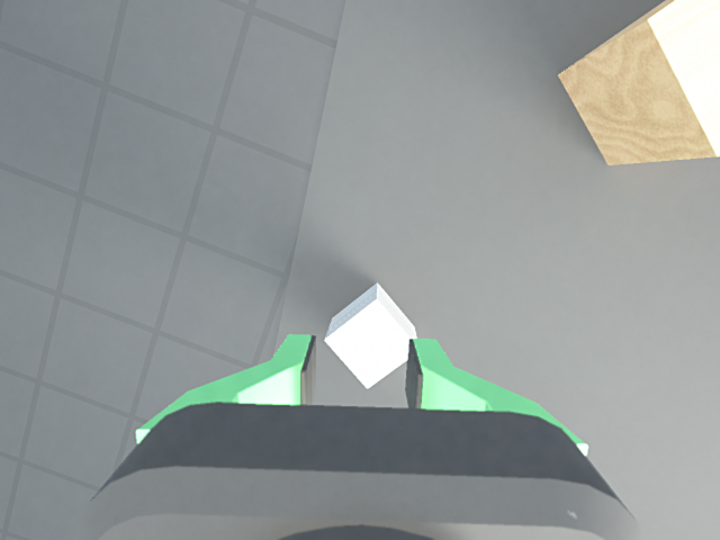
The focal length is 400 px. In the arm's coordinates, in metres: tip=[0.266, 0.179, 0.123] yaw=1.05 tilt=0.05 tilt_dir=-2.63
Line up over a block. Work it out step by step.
Block: at (371, 335)
Going straight down, the gripper lands at: (363, 339)
Gap right in the picture ≈ 0.003 m
Gap up in the picture ≈ 0.002 m
Picture right, in the arm's axes = (cos(yaw), sin(yaw)) = (cos(1.05), sin(1.05)) = (0.498, 0.867)
Picture up, in the arm's axes = (-sin(yaw), cos(yaw)) = (-0.867, 0.498)
Move = gap right · picture right + gap up · picture up = 0.003 · (0.498, 0.867) + 0.002 · (-0.867, 0.498) = (0.000, 0.004) m
New position = tip + move = (0.266, 0.179) + (0.000, 0.004) = (0.266, 0.183) m
Distance to move = √(0.000² + 0.004²) = 0.004 m
Lined up already (within 0.02 m)? 0.004 < 0.02, so yes
